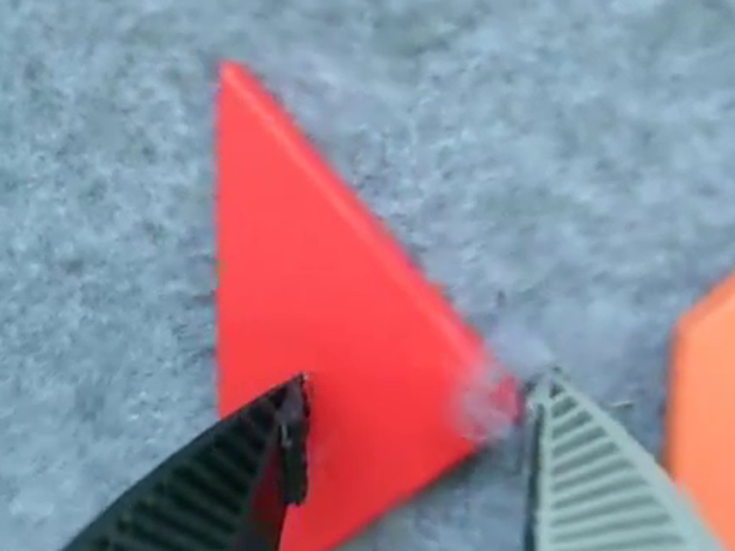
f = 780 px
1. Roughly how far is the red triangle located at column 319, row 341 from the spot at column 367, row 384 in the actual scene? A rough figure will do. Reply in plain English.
My estimate is 0.01 meters.
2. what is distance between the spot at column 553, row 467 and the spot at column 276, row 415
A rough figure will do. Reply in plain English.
approx 0.04 meters
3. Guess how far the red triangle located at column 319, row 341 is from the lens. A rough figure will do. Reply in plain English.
Approximately 0.14 meters.
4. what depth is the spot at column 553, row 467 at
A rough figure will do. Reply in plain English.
It's 0.10 meters away.
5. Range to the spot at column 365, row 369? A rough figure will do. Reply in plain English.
Roughly 0.14 meters from the viewpoint.
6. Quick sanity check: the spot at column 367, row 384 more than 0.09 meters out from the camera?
yep
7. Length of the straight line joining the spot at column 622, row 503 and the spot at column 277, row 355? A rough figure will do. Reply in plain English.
0.07 meters
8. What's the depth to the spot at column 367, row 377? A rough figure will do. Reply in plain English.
0.14 meters.
